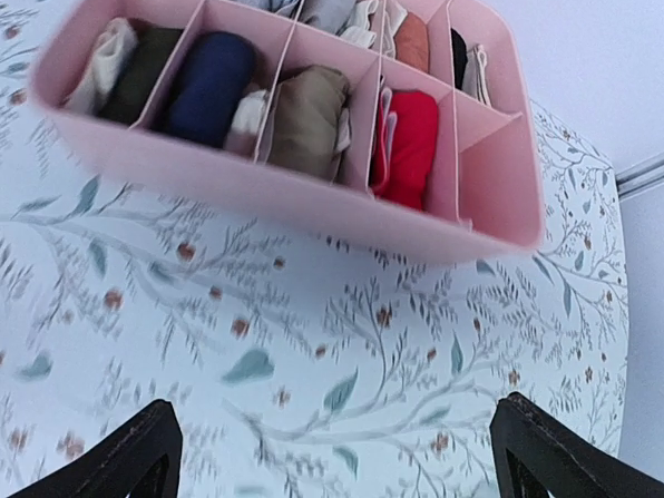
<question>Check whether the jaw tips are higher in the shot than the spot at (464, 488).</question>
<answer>Yes</answer>
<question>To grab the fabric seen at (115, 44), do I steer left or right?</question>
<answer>Left</answer>
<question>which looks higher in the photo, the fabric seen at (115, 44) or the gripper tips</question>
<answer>The fabric seen at (115, 44)</answer>
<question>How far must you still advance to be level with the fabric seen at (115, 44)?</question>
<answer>0.137 m</answer>
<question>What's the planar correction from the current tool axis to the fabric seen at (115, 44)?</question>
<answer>0.122 m left / 0.107 m up</answer>
